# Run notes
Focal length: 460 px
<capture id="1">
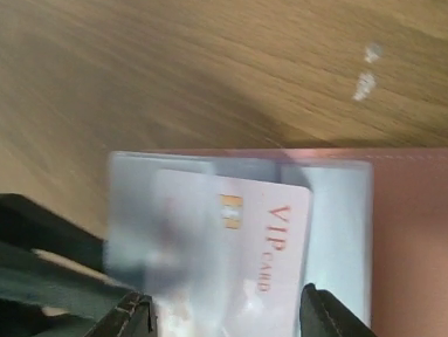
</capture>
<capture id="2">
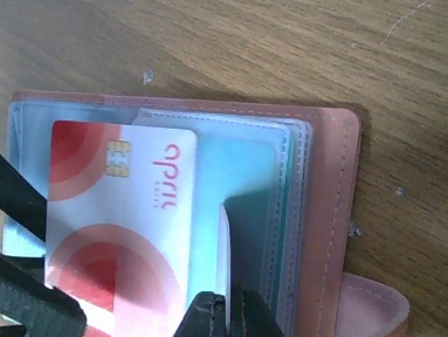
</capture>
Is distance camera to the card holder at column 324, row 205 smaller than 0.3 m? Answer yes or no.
Yes
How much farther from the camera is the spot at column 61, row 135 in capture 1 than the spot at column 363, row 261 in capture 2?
0.176 m
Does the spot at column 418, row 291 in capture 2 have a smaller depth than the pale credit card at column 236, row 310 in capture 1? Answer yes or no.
Yes
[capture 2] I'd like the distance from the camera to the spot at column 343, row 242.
0.115 m
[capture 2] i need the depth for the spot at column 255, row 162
0.121 m
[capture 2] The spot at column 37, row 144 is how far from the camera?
0.183 m
